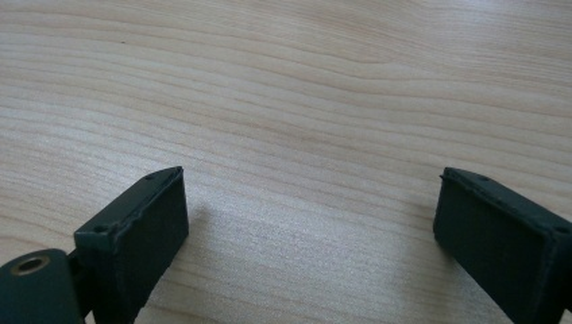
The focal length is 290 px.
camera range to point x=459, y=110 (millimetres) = 126
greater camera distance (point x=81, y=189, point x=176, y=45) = point x=176, y=45
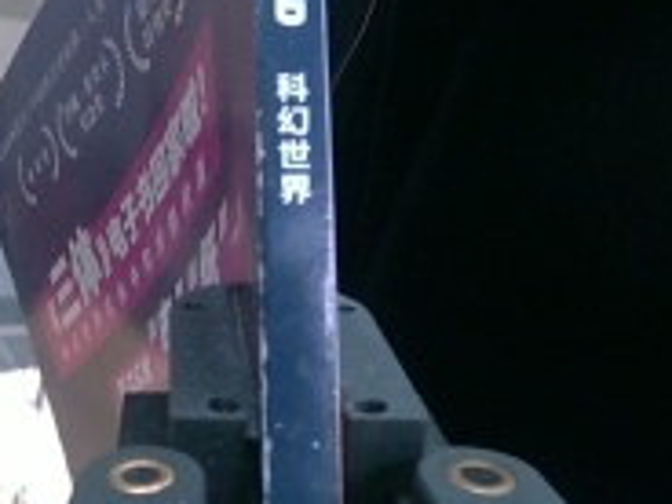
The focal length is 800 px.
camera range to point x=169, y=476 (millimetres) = 71
